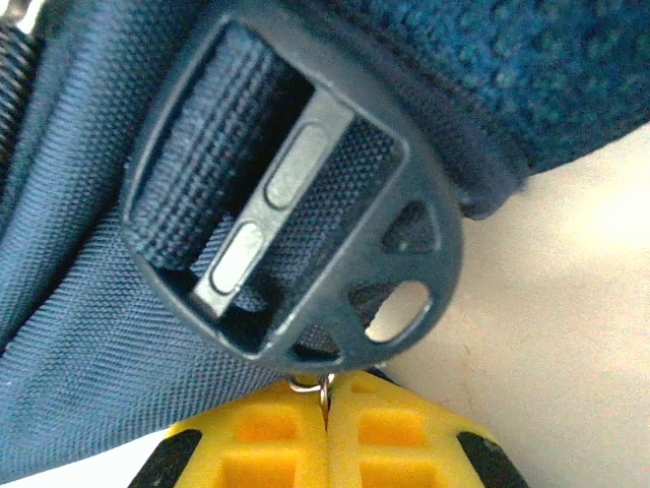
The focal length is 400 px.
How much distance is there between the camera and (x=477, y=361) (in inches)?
3.86

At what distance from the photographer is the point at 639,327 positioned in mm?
85

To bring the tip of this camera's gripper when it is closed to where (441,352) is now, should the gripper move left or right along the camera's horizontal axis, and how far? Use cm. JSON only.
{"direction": "right", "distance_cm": 2.9}

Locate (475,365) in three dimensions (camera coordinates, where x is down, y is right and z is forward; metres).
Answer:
(0.030, 0.038, 0.098)

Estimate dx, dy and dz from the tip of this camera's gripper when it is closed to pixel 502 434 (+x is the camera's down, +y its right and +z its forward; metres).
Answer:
(0.012, 0.041, 0.000)

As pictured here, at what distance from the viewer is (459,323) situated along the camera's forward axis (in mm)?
101

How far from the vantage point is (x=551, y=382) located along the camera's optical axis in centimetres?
9.1

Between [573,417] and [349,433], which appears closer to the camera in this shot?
[349,433]

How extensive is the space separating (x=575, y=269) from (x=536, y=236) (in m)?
0.011

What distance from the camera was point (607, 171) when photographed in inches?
3.50

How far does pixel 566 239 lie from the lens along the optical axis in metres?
0.092

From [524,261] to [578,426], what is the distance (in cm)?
3.8

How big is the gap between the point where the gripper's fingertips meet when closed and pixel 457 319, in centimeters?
3.6

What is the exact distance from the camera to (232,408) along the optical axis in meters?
0.070

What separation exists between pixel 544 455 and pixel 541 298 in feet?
0.117

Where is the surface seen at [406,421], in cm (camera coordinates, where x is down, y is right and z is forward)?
(3.1, 1.5, 7.0)

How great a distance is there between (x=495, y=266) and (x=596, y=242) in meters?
0.022

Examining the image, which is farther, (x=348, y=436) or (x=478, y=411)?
(x=478, y=411)

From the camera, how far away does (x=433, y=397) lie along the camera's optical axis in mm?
102

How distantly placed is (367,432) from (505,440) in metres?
0.045

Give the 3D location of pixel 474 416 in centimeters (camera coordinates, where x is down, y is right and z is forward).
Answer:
(4.2, 3.7, 9.7)

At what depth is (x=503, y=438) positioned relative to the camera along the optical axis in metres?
0.094

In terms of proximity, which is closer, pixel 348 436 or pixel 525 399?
pixel 348 436
